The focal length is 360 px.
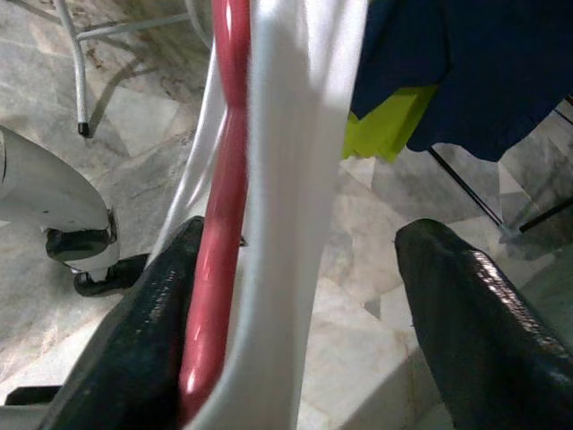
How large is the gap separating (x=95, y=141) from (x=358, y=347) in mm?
836

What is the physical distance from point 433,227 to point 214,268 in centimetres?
5.5

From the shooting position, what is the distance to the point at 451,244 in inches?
3.13

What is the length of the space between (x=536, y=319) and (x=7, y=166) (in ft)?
1.37

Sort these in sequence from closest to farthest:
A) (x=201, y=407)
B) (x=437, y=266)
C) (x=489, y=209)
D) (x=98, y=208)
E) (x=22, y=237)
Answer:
(x=201, y=407)
(x=437, y=266)
(x=98, y=208)
(x=22, y=237)
(x=489, y=209)

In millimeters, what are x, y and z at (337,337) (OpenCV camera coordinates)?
(127, 305, 867)

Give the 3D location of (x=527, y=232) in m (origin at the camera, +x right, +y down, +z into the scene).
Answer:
(0.708, 0.063, 1.042)

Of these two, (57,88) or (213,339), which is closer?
(213,339)

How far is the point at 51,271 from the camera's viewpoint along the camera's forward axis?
779 mm

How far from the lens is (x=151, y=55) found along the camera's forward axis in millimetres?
1059

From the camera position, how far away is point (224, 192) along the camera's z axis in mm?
70

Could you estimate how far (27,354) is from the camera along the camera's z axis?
71.3cm

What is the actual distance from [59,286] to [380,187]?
2.724ft

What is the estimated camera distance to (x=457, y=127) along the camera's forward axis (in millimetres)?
660

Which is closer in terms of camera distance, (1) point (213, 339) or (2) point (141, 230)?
(1) point (213, 339)

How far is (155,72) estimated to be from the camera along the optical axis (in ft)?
3.39

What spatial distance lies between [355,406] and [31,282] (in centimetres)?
76.4

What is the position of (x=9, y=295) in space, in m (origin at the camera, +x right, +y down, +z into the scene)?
(-0.577, 0.177, 0.750)

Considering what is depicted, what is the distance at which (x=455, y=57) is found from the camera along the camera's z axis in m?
0.53

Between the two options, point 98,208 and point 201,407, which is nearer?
point 201,407

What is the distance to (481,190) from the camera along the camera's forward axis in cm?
108.2

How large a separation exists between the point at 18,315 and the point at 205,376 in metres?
0.89

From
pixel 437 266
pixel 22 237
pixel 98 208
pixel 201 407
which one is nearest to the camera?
pixel 201 407
